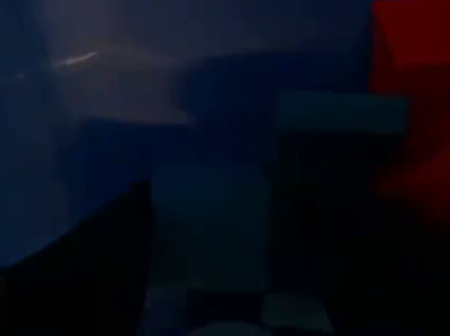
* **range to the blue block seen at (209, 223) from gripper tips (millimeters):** 13
